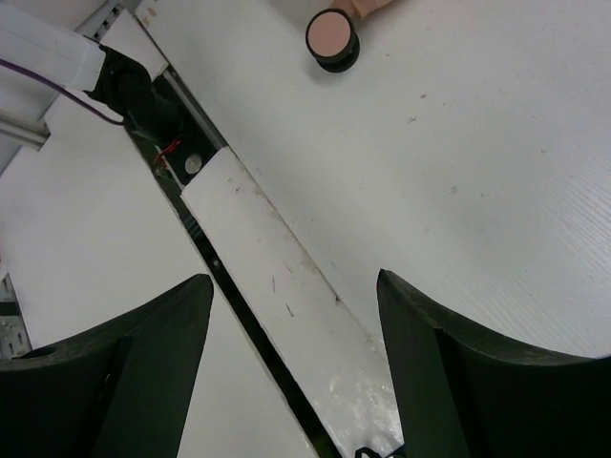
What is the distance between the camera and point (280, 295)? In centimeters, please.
43.4 cm

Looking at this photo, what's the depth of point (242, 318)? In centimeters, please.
47.3 cm

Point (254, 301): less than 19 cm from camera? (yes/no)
no

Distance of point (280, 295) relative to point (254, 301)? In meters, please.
0.036 m

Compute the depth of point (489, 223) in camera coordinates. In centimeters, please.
34.7 cm

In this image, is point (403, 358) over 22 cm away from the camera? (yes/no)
no

